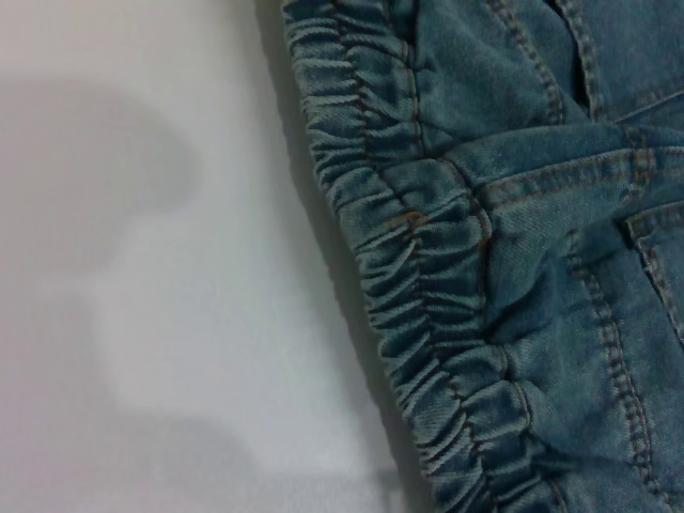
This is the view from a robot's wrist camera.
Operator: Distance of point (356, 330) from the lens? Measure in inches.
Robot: About 8.4 in
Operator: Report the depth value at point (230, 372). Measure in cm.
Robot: About 19.0 cm
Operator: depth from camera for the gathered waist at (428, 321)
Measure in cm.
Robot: About 20.8 cm
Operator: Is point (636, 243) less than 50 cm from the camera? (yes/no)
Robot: Yes
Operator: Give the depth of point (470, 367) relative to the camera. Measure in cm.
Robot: About 21.0 cm
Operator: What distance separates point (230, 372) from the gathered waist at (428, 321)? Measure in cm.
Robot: About 6.4 cm
